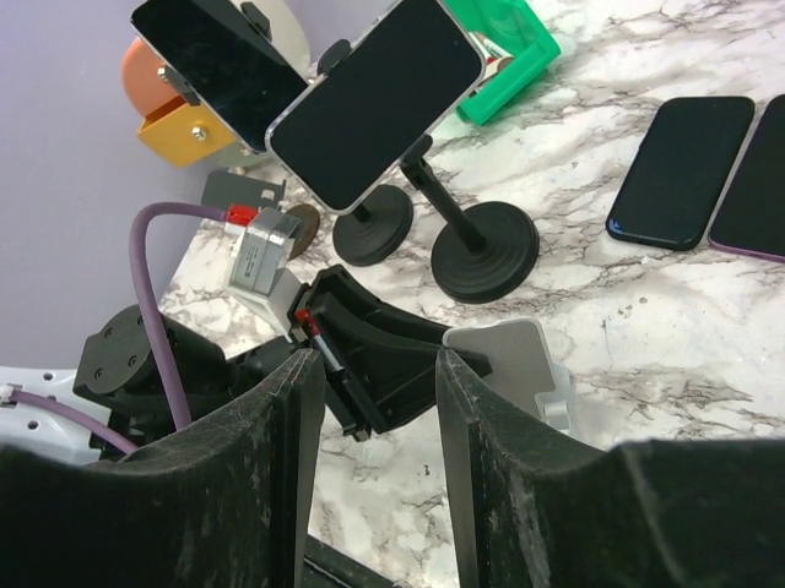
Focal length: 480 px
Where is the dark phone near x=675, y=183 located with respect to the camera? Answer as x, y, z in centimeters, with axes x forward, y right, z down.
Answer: 40.4, 23.7, -9.7
